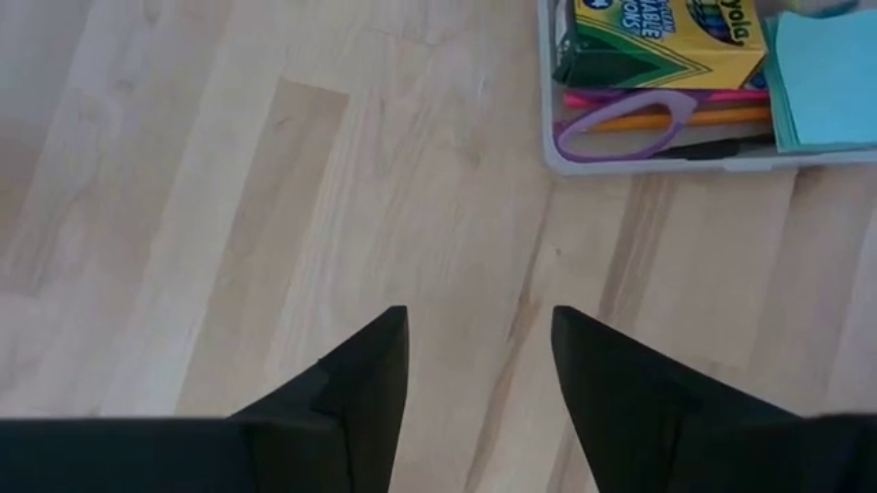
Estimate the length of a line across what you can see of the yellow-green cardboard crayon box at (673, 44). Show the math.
Physical span: about 10.4 cm
Opposite edges: (558, 44), (765, 44)
Span in pixels = 765 - 558 = 207 px
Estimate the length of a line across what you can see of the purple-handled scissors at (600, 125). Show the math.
Physical span: about 8.0 cm
Opposite edges: (553, 129), (688, 119)
Span in pixels = sqrt((688 - 553)^2 + (129 - 119)^2) = 135 px
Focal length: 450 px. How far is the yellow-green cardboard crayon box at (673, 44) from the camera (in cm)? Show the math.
Depth = focal length * physical span / span in pixels = 450 * 10.4 / 207 = 22.6 cm
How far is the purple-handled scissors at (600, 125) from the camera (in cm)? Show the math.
Depth = focal length * physical span / span in pixels = 450 * 8.0 / 135 = 26.7 cm
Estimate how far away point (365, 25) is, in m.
0.287
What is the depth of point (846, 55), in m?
0.248
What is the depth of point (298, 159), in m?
0.283
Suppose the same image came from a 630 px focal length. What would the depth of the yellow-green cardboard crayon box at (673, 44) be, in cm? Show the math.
Depth = focal length * physical span / span in pixels = 630 * 10.4 / 207 = 31.7 cm
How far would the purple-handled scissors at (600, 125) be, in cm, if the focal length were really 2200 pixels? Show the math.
Depth = focal length * physical span / span in pixels = 2200 * 8.0 / 135 = 130.4 cm
